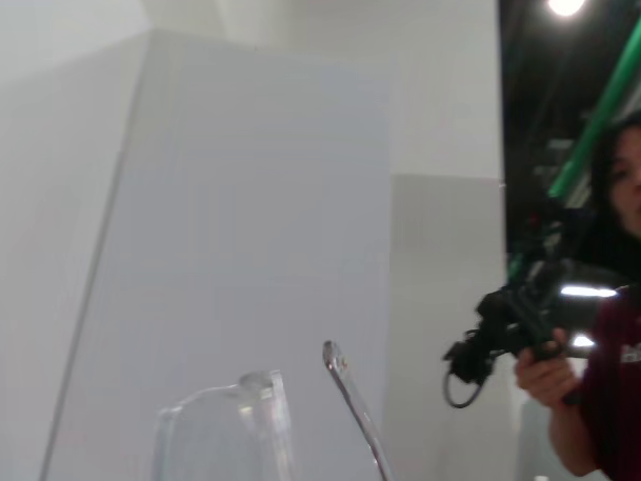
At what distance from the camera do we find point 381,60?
2.404 meters

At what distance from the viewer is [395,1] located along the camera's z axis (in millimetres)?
2513

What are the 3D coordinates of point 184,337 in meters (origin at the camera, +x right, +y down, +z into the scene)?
(-0.174, 0.124, 0.822)

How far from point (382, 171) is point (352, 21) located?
1.668 meters

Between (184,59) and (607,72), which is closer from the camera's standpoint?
(184,59)

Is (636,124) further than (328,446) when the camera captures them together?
Yes

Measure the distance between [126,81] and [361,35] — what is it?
166.8 centimetres

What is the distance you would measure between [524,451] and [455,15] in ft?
5.358

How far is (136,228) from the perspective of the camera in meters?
0.873

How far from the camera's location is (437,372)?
75.67 inches

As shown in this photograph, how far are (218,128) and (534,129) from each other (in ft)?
18.905

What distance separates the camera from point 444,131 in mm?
2306

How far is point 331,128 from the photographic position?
970mm

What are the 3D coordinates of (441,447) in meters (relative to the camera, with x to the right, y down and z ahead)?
(0.340, 0.584, 1.819)

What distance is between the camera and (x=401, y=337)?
6.478ft

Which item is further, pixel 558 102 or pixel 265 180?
pixel 558 102

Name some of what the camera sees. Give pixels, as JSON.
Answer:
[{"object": "clear lens", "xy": [229, 434]}]

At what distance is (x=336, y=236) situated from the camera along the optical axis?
89.6 centimetres
